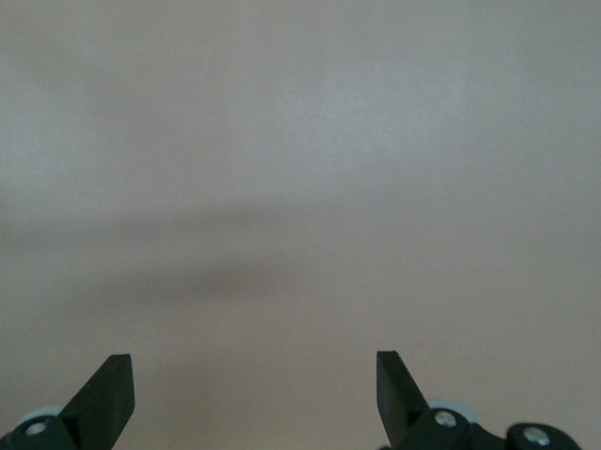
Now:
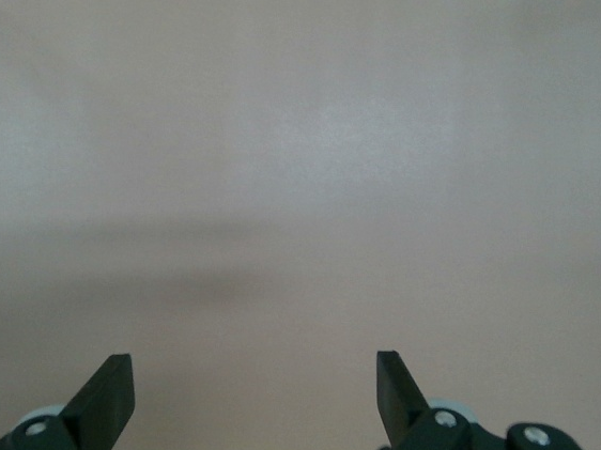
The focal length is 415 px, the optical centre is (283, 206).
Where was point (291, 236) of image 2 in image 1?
[302, 210]
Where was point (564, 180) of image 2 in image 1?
[584, 133]
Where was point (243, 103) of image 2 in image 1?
[244, 76]
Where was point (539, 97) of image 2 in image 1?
[554, 47]
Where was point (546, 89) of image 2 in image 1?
[562, 38]
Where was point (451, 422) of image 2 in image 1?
on the gripper
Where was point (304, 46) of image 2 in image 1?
[303, 13]
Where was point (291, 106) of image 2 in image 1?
[293, 76]
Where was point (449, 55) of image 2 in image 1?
[455, 9]
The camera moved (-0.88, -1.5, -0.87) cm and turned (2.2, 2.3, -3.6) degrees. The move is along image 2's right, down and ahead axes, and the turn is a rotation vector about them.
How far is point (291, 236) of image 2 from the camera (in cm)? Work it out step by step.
Same point in image 1: (302, 210)
Lens distortion: small
Corrected for the turn = (302, 210) rotated by (-2.2, -2.3, 3.6) degrees = (285, 227)
Parallax in y = 227 − 236 = -9 px, too small to triangulate
Depth by eye ≈ 61.0 cm
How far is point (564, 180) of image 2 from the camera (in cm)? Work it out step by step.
Same point in image 1: (584, 133)
Lens distortion: small
Corrected for the turn = (584, 133) rotated by (-2.2, -2.3, 3.6) degrees = (561, 169)
Parallax in y = 169 − 180 = -11 px
Pixels from centre = 169 − 206 = -37 px
Depth = (focal length × move down − pixels from centre × move ahead) ÷ parallax = (415 × (-1.5) − (-37) × (-0.87)) ÷ (-11) = (-622.5 − 32.19) ÷ (-11) = -654.69 ÷ (-11) = 59.5 cm
